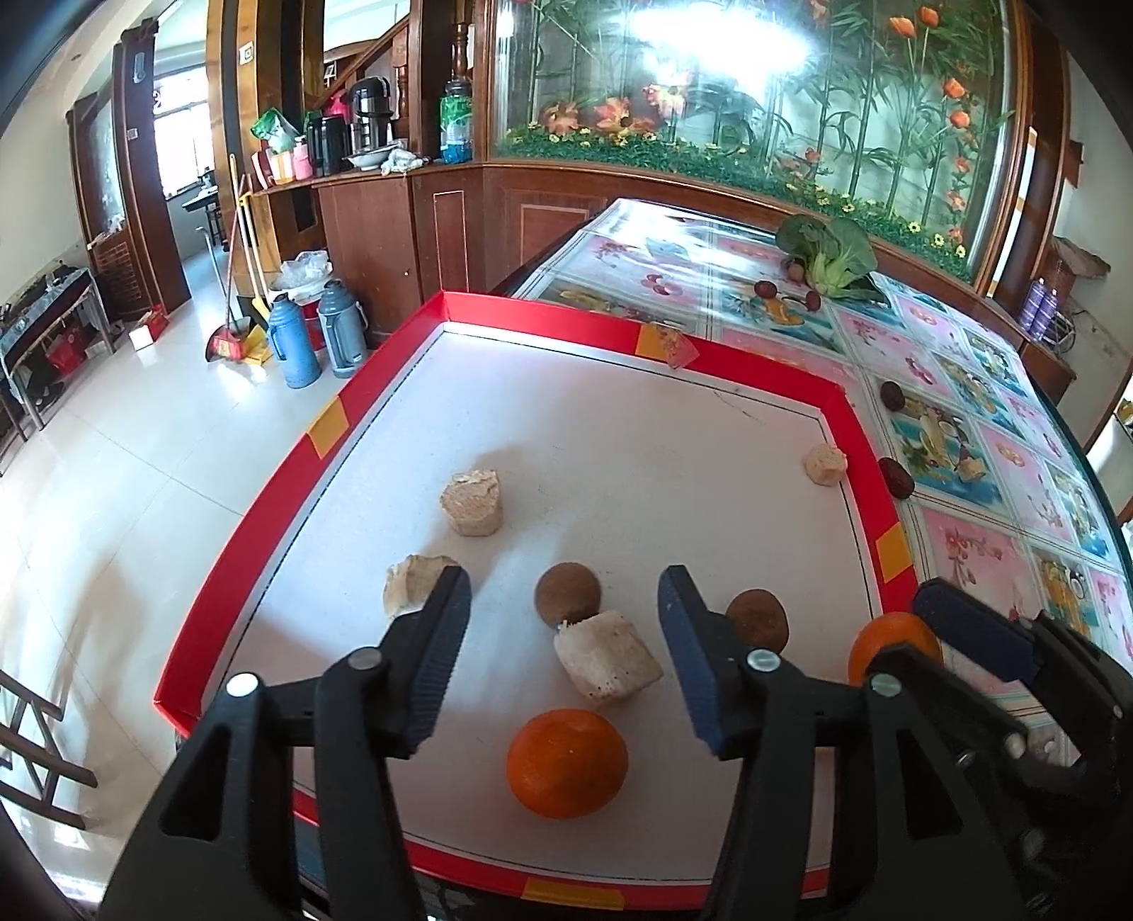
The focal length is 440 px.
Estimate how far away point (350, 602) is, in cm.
13.9
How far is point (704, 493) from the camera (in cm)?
19.4
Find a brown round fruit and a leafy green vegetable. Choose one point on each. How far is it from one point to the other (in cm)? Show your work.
Brown round fruit: pixel (568, 593), depth: about 13.2 cm
Leafy green vegetable: pixel (835, 251), depth: about 38.7 cm
Gap across the image: about 42.9 cm
Depth gap = 38.7 - 13.2 = 25.5 cm
Straight-line distance = sqrt(gap across the image^2 + depth gap^2) = sqrt(42.9^2 + 25.5^2) = 49.9 cm
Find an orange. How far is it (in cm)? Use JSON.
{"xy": [568, 762], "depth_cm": 8.8}
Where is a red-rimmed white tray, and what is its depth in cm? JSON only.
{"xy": [631, 465], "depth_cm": 20.1}
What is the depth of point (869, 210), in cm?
95.5
